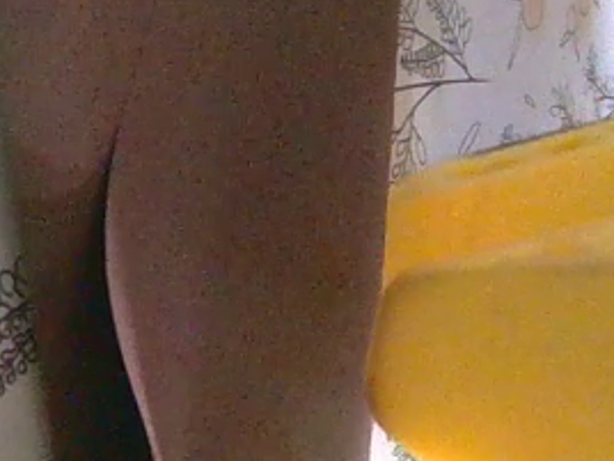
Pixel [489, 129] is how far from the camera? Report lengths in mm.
165 mm
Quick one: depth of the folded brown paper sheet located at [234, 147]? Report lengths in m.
0.095 m
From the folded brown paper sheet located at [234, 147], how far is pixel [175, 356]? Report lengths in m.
0.023 m
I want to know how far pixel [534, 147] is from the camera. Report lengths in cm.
13.3 cm
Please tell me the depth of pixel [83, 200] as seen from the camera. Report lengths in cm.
8.2 cm
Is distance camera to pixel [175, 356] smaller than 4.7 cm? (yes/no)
No
